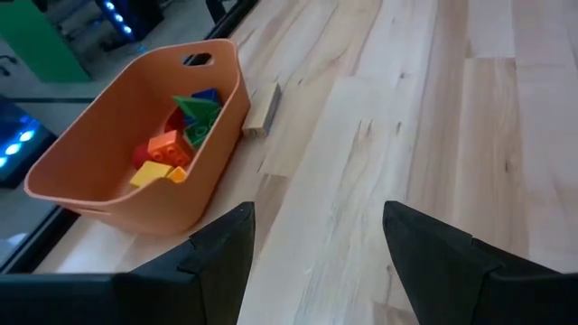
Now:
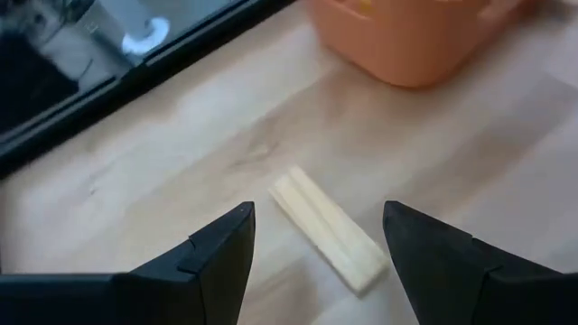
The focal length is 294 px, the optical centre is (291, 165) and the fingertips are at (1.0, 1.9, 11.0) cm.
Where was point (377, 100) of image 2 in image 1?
[166, 244]
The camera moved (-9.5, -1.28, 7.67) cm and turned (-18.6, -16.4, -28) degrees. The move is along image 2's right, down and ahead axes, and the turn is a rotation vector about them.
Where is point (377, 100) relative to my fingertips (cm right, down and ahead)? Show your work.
Same point in image 1: (166, 244)
Lens distortion: small
With the camera's turn undone = (166, 244) rotated by (18.6, 16.4, 28) degrees = (257, 105)
Disparity in x = 257 - 377 = -120 px
Pixels from centre = 257 - 291 = -34 px
Depth = (focal length * move right - pixels from centre * move ahead) / disparity = (294 * (-9.5) - (-34) * 7.67) / (-120) = (-2793 - (-260.78)) / (-120) = -2532.22 / (-120) = 21.1 cm
Right of the camera = (x - centre x) * depth / focal length = (377 - 291) * 21.1 / 294 = 6.2 cm
Down from the camera = (y - centre y) * depth / focal length = (100 - 165) * 21.1 / 294 = -4.7 cm
Offset = (right, down, depth) - fingertips = (6.2, -4.7, 21.1) - (1.0, 1.9, 11.0) = (5.2, -6.6, 10.1) cm
Would closing now pinch that exact spot? no
